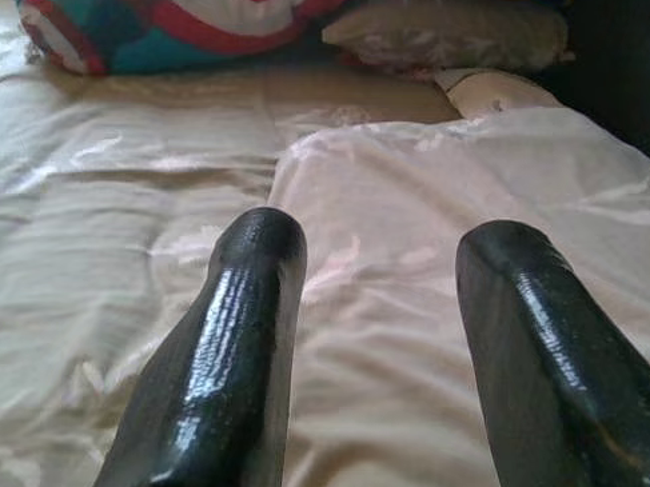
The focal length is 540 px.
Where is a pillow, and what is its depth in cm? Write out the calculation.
Location: (397, 31)
Opposite edges: (323, 30), (566, 32)
Span in the image = sqrt((566 - 323)^2 + (32 - 30)^2) = 243 px
True span: about 41.7 cm
Distance from the camera = focal length * true span / span in the image = 540 * 41.7 / 243 = 92.7 cm
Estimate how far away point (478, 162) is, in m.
0.503
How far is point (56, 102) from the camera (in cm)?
77.2
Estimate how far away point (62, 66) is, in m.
0.829
